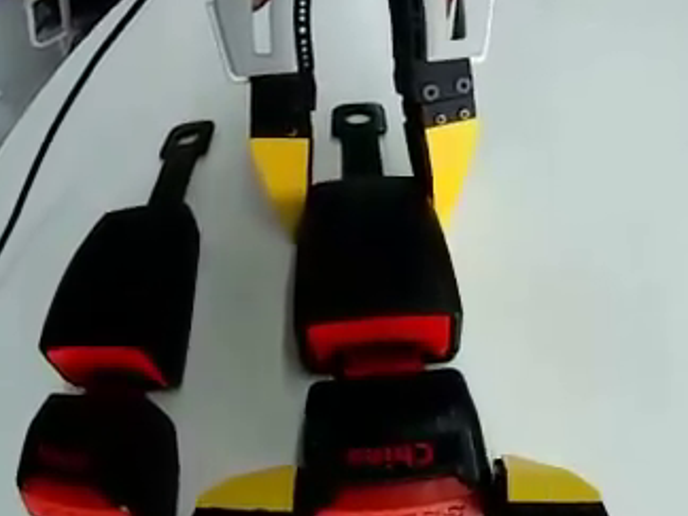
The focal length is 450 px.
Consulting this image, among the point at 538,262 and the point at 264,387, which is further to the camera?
the point at 538,262

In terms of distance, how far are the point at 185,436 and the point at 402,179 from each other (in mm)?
122

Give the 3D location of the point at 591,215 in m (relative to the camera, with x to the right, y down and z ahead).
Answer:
(0.114, -0.021, 0.186)

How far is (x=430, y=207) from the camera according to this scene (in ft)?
0.528

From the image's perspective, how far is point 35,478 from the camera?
0.324ft

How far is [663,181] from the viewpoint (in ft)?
0.651

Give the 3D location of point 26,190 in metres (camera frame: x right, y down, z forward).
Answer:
(-0.200, -0.044, 0.231)

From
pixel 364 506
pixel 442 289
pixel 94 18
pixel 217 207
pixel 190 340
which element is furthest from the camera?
pixel 94 18

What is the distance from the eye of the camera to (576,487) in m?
0.080

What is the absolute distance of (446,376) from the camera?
0.406ft

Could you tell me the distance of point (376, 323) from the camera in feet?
0.420

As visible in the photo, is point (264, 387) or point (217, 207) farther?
point (217, 207)

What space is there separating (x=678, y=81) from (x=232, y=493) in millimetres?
396

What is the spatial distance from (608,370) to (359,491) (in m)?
0.100

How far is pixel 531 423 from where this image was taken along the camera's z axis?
5.16 inches

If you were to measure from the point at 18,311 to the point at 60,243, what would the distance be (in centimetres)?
4.2

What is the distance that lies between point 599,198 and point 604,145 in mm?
48

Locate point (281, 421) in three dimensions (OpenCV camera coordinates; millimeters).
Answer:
(-21, 53, 139)

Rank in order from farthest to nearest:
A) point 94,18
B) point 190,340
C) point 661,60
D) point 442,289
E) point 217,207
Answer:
point 94,18 → point 661,60 → point 217,207 → point 190,340 → point 442,289

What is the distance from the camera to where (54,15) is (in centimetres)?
130.1

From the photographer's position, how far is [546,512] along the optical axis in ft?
0.243

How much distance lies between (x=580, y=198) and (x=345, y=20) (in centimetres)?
24.4

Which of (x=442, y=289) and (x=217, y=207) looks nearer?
(x=442, y=289)
